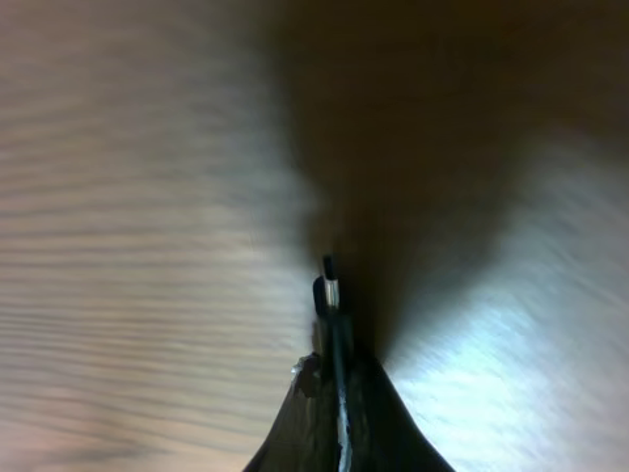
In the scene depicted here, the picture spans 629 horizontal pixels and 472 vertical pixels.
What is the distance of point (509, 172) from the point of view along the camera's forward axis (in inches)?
2.41

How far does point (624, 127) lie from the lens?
5.4cm

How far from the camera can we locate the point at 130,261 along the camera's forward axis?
0.304 ft

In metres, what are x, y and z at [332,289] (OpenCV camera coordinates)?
(0.003, 0.010, 0.082)

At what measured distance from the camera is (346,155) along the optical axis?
2.60 inches

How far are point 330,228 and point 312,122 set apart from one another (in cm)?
1.9

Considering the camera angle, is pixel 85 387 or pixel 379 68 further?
pixel 85 387

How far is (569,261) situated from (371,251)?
0.032 metres

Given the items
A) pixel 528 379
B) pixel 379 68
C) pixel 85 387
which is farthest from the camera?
pixel 85 387

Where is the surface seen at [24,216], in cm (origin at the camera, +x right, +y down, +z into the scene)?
(-6.2, -0.4, 9.3)

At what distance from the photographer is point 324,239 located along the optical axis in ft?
0.251

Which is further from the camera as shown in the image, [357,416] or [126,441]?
[126,441]

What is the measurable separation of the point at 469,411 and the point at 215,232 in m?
0.068

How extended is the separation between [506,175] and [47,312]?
0.114 m

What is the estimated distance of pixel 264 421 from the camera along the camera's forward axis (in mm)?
117

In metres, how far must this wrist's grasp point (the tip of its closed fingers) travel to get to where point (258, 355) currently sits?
0.018

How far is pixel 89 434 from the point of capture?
0.497ft

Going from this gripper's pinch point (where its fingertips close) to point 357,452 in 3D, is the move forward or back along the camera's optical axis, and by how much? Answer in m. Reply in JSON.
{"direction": "back", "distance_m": 0.035}

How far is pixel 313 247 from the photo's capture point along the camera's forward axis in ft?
0.256

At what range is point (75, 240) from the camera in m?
0.093

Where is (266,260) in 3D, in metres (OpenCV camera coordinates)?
(-0.009, 0.005, 0.083)

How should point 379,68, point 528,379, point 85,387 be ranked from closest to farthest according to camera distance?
1. point 379,68
2. point 528,379
3. point 85,387

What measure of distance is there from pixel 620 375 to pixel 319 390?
0.057 meters

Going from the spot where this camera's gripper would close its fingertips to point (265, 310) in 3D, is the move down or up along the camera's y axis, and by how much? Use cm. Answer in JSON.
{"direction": "up", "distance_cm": 1.9}

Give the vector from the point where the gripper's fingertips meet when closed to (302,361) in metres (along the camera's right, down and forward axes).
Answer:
(-0.006, -0.006, 0.003)

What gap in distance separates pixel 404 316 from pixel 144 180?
0.055 metres
